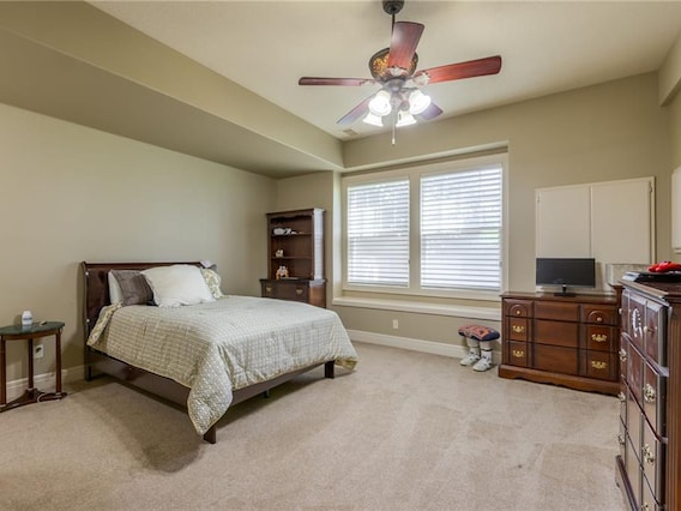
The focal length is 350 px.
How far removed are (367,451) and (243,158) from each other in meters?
3.62

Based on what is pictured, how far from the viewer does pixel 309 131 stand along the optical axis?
4.29 m

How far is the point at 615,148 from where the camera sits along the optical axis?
338 centimetres

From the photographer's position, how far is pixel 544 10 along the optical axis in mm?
2382

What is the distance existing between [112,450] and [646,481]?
2.67m

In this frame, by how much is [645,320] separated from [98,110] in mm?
3897

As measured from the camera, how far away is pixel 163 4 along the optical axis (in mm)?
2200

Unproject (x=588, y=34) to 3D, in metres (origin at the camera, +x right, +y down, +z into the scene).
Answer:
(1.81, -1.62, 2.65)

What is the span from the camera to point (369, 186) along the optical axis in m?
5.10

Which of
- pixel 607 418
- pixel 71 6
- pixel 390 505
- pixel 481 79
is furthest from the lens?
pixel 481 79

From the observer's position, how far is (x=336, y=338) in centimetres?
326

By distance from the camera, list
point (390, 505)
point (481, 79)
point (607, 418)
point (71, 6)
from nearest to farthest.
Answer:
point (390, 505)
point (71, 6)
point (607, 418)
point (481, 79)

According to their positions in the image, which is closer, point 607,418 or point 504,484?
point 504,484

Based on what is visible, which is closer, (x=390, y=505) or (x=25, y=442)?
(x=390, y=505)

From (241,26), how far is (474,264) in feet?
11.2

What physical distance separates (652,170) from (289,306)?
3494mm

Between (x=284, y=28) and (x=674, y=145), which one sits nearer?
(x=284, y=28)

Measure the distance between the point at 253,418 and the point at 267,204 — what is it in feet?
11.8

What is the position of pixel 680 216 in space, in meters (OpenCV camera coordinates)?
(2.65, -0.31, 2.86)

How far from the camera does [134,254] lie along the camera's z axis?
369 cm

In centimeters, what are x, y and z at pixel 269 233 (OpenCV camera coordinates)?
(-113, -35, 540)

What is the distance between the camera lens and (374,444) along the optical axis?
2.20 metres

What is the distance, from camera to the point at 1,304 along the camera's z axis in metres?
2.78
